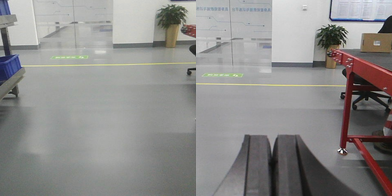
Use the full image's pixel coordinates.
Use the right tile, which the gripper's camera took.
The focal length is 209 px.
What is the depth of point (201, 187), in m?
1.334
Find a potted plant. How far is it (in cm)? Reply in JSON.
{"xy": [331, 34], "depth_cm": 441.1}
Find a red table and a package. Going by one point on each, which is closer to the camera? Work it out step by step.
Red table: pixel (366, 69), depth ≈ 129.2 cm
Package: pixel (370, 44), depth ≈ 177.5 cm
Comparison: 129.2 < 177.5
Answer: red table
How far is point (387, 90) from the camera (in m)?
1.037
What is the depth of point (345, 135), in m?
1.654
